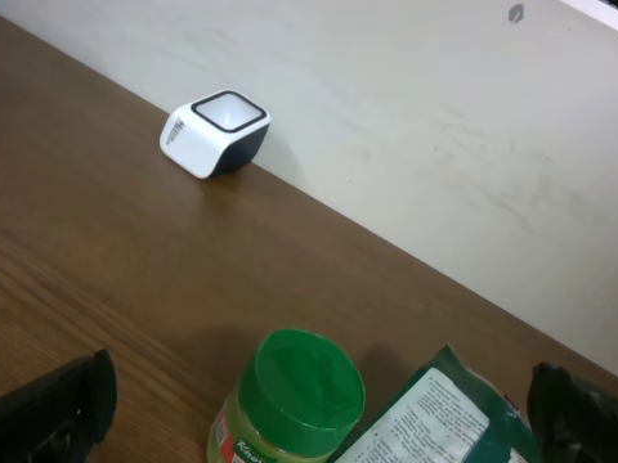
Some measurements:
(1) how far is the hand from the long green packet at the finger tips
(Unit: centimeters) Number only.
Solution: 21.9
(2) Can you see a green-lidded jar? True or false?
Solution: true
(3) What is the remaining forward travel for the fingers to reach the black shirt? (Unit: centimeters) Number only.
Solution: not in this picture
